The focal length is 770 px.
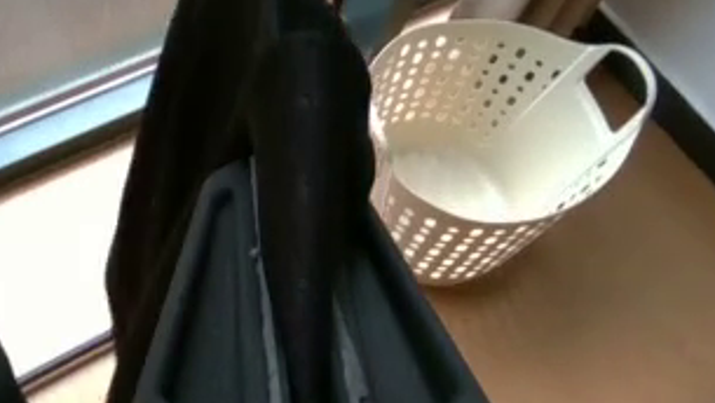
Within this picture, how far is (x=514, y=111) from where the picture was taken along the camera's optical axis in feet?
4.56

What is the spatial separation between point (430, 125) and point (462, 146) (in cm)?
7.8

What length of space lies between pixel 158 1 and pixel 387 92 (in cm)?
44.7

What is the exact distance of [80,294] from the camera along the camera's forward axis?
123.3cm

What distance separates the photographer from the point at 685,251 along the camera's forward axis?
1544 millimetres

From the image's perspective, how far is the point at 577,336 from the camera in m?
1.40

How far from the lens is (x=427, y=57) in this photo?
132.9cm

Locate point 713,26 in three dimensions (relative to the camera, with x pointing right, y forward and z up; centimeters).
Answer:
(68.4, 163.5, 34.2)

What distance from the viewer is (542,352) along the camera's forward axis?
4.484 ft

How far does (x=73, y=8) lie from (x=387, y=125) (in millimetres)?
605

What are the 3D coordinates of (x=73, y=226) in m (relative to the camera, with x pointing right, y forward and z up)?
(-0.506, 1.289, -0.043)

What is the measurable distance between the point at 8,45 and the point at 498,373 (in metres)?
1.00

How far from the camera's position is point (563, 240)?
149.7cm

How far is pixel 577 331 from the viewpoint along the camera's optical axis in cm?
140.3

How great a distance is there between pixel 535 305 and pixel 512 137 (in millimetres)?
302

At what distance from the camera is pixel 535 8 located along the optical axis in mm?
1444

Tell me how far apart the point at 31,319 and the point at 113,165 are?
0.33 metres

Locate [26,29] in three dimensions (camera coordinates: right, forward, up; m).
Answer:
(-0.562, 1.219, 0.295)
